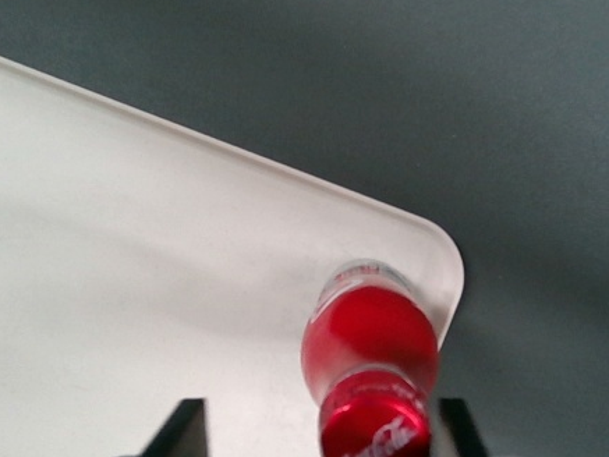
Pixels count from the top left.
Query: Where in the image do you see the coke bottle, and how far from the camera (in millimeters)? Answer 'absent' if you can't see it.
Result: (371,382), 138 mm
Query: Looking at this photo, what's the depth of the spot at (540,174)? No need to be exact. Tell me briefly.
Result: The camera sees the spot at (540,174) at a depth of 308 mm.
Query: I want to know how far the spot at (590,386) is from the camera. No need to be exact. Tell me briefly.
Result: The spot at (590,386) is at a depth of 308 mm.
